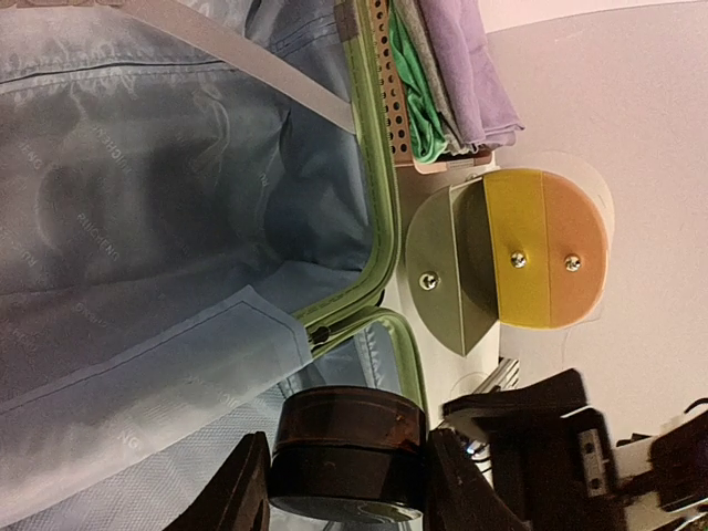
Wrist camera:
(1) I want the one farther from the camera, the point at (118,450) or the point at (51,105). Reply in plain English.
Solution: When the point at (118,450) and the point at (51,105) are compared by camera distance, the farther is the point at (51,105).
(2) Next, the distance between the point at (310,305) and the point at (248,65). Reply in plain English.
Solution: The direct distance between the point at (310,305) and the point at (248,65) works out to 6.2 inches.
(3) Compare the point at (258,312) with the point at (248,65): which one is closer to the camera? Reply in plain English.
Solution: Weighing the point at (258,312) against the point at (248,65) for camera distance, the nearer is the point at (248,65).
(4) I need to know which is nearer the camera, the point at (587,457) or the point at (310,305). Reply in plain English.
Solution: In the depth comparison of the point at (587,457) and the point at (310,305), the closer one is the point at (587,457).
